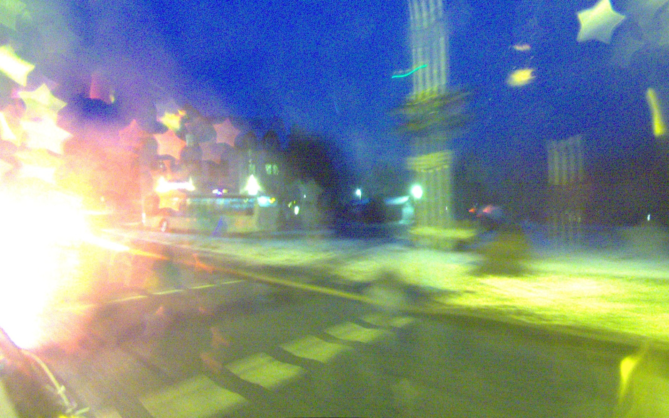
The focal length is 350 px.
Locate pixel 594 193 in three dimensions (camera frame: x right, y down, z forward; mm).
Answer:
(19774, -1020, 25936)

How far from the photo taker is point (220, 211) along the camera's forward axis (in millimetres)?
25067

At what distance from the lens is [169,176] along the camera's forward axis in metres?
45.1

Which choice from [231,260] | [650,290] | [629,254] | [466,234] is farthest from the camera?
[466,234]

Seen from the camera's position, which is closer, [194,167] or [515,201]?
[194,167]

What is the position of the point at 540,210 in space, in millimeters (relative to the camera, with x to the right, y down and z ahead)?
(38085, 427, 62710)

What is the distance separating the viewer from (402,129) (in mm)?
6144

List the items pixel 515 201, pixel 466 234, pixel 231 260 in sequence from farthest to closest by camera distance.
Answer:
pixel 515 201 → pixel 466 234 → pixel 231 260

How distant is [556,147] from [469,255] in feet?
18.9

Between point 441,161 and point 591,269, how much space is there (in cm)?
661

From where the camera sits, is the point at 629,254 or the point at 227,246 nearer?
the point at 629,254

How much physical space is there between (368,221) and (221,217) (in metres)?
25.8

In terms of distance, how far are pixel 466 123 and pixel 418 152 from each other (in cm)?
93

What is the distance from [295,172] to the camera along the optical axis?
2880 centimetres

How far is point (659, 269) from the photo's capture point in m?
8.99

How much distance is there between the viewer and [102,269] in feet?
29.8

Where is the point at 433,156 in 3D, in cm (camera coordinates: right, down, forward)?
(177, -85, 591)

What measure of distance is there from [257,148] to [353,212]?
16.1 m

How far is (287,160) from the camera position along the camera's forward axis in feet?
94.8

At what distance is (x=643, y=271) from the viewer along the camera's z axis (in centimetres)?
888

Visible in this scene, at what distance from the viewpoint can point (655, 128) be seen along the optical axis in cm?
1839

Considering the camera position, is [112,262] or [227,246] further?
[227,246]

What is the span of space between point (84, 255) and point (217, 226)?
13156mm
